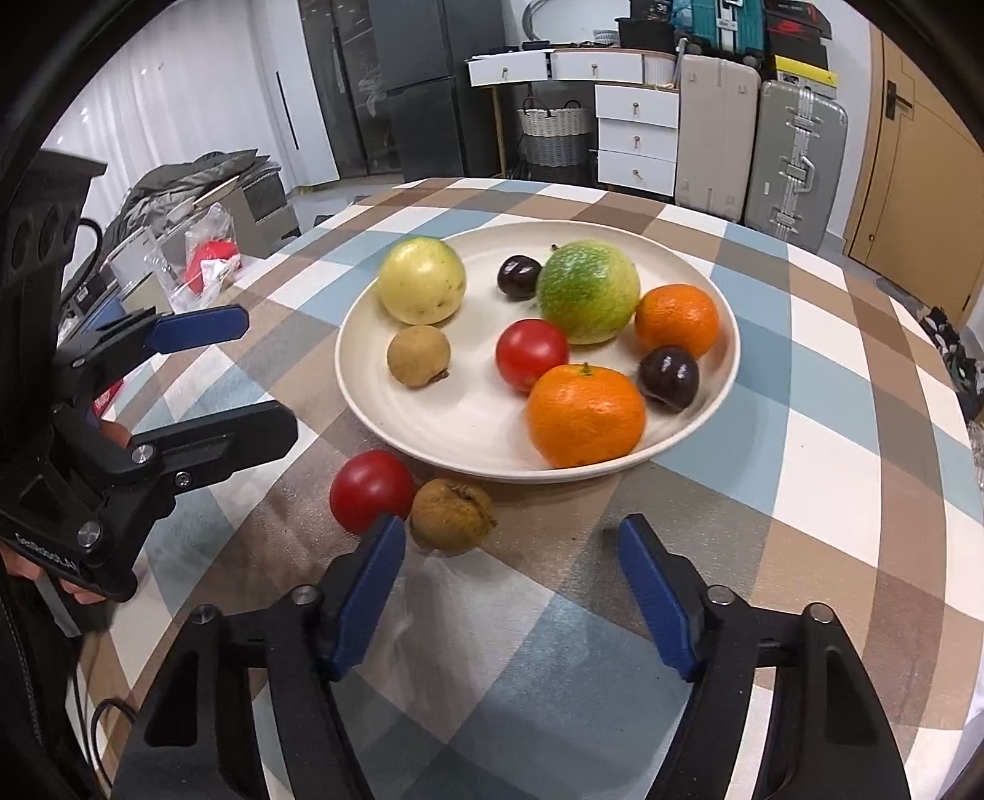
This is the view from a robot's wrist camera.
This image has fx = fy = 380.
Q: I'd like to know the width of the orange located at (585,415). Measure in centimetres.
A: Probably around 4.0 centimetres.
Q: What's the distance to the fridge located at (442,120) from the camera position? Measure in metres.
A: Maybe 1.451 metres.
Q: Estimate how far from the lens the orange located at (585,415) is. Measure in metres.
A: Looks like 0.115 metres.
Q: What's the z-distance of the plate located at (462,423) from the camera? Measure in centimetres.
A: Looks like 16.0 centimetres.
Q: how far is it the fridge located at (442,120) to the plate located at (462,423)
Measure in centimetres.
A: The distance is about 205.9 centimetres.
